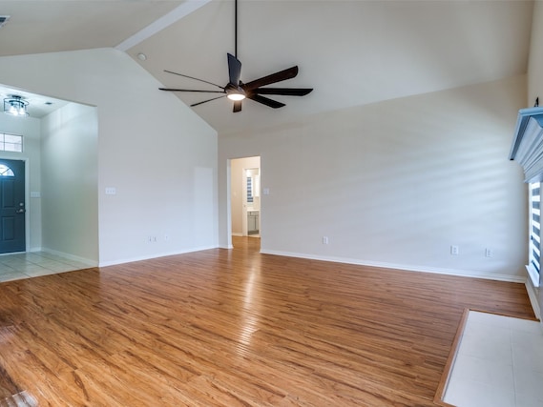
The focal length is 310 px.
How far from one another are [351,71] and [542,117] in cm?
373

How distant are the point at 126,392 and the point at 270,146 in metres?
5.12

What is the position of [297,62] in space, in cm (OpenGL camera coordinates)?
(38, 209, -454)

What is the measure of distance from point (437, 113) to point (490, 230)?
1.80m

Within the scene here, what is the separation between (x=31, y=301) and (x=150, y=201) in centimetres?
271

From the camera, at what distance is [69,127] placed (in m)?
5.90

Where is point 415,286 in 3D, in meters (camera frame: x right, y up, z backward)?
(1.84, -1.06, -3.93)

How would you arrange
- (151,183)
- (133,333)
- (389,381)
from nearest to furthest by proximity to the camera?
(389,381) < (133,333) < (151,183)

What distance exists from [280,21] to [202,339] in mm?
3848

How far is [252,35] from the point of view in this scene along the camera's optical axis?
4.36 m

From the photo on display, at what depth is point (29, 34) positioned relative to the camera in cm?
369

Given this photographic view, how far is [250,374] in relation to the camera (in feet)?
6.54

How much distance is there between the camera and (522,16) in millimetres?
3184

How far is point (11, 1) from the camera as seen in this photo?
2833mm

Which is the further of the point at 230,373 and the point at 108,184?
the point at 108,184

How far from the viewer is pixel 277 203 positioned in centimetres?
626

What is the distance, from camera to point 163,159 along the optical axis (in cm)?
610

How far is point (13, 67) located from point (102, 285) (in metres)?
3.24

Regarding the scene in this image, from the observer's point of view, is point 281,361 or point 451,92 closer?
point 281,361

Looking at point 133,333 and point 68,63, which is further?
point 68,63

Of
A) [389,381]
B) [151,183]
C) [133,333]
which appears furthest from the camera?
[151,183]

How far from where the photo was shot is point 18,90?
436cm

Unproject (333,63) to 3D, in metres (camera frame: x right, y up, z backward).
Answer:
(0.90, 2.03, -4.44)
